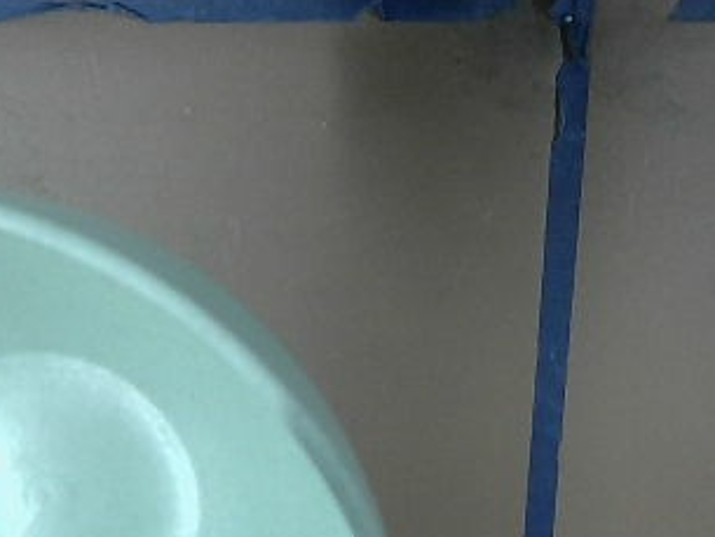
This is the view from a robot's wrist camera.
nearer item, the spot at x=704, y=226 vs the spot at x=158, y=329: the spot at x=158, y=329
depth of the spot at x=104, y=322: 18.5 cm
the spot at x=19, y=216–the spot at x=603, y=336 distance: 23.4 cm
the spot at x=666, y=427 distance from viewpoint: 36.4 cm
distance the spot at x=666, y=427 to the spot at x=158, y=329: 23.2 cm
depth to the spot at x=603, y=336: 35.3 cm
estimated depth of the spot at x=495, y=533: 37.8 cm
